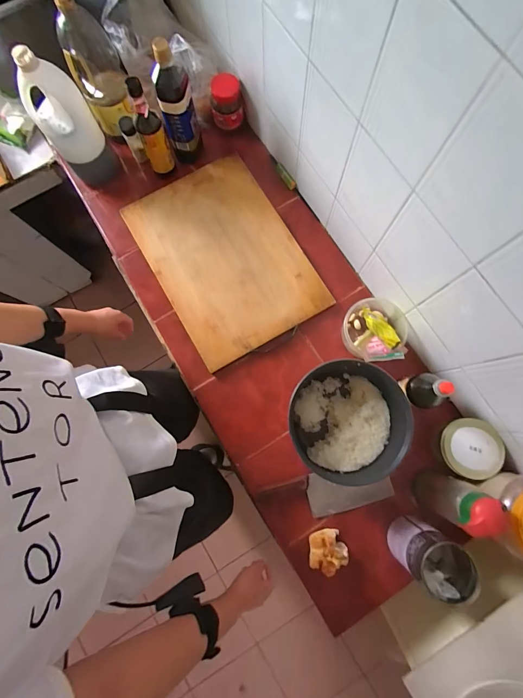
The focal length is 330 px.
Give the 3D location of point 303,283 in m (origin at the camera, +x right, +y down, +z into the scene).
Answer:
(0.101, -0.161, 0.798)

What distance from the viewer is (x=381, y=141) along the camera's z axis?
0.543 m

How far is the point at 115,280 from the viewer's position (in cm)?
145.6

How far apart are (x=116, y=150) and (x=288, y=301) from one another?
0.645 m

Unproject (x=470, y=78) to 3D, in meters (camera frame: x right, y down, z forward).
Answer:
(0.270, -0.350, 0.422)

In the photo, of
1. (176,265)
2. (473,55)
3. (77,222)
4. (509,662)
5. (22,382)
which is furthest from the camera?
(77,222)

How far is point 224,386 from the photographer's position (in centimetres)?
76.6

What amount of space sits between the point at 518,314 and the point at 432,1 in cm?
39.5

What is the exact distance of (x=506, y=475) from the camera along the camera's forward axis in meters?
0.616

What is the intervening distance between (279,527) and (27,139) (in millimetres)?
1175

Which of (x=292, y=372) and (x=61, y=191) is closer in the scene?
(x=292, y=372)

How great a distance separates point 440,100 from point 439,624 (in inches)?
40.25

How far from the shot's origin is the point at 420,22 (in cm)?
38.8

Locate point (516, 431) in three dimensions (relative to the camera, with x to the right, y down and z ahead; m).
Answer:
(0.476, 0.155, 0.611)

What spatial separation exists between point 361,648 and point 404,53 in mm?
1590

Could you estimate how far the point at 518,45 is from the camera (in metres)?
0.302

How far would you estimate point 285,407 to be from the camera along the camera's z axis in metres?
0.755

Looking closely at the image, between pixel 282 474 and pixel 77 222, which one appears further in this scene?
pixel 77 222

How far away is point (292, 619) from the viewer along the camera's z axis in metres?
1.208

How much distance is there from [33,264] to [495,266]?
1.390m

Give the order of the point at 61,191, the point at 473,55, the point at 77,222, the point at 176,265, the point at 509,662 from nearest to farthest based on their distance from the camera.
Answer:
the point at 473,55 < the point at 509,662 < the point at 176,265 < the point at 61,191 < the point at 77,222

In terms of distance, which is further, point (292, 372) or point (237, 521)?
point (237, 521)

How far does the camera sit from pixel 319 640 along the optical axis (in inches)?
46.32
